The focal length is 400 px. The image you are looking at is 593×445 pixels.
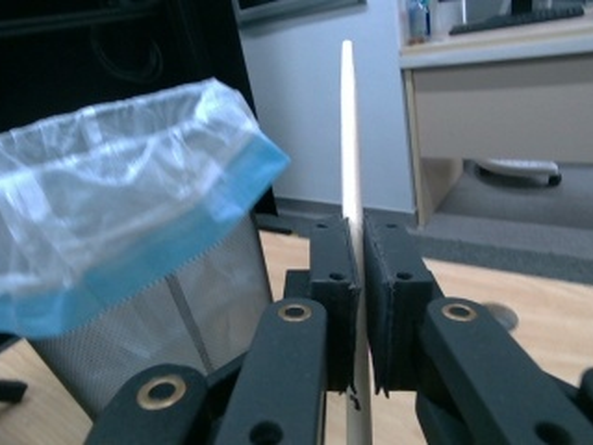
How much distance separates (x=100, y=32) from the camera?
1.396m

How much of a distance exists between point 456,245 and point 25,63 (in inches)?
62.58

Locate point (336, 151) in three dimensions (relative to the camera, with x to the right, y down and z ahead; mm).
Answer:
(179, -316, 1782)

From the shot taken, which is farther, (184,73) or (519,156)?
(184,73)

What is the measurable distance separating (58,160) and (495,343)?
41.9cm

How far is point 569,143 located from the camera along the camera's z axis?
4.107 ft

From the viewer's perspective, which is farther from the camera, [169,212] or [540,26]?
[540,26]

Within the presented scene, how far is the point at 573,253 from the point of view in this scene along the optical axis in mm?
1374

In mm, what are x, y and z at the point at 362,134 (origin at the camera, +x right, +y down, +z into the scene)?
(275, -366, 1662)

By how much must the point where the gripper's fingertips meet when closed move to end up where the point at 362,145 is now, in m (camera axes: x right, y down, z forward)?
(0.264, -0.331, 1.578)

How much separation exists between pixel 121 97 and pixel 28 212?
1.447 meters

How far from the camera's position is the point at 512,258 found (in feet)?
4.677

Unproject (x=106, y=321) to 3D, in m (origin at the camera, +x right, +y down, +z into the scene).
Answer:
(-0.128, 0.067, 0.279)

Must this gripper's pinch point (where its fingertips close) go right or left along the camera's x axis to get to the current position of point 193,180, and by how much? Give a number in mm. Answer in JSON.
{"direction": "left", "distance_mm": 73}

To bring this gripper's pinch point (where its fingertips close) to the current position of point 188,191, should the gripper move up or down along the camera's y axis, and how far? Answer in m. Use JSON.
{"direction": "up", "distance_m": 0.024}

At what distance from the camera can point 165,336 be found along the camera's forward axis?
0.977 ft

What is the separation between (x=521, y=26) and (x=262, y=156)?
4.802 ft

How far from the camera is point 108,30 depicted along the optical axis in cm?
141.8

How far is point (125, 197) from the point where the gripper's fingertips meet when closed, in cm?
14.8

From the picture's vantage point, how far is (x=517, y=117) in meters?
1.305

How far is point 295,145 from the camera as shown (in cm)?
189.7

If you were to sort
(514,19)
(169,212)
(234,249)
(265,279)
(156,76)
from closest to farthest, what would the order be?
(169,212) → (234,249) → (265,279) → (514,19) → (156,76)

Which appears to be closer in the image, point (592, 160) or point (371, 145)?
point (592, 160)

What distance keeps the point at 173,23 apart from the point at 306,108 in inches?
23.92

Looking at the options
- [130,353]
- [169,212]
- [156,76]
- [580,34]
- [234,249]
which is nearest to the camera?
[169,212]

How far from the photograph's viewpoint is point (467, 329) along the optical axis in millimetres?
64

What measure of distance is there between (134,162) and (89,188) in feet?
0.083
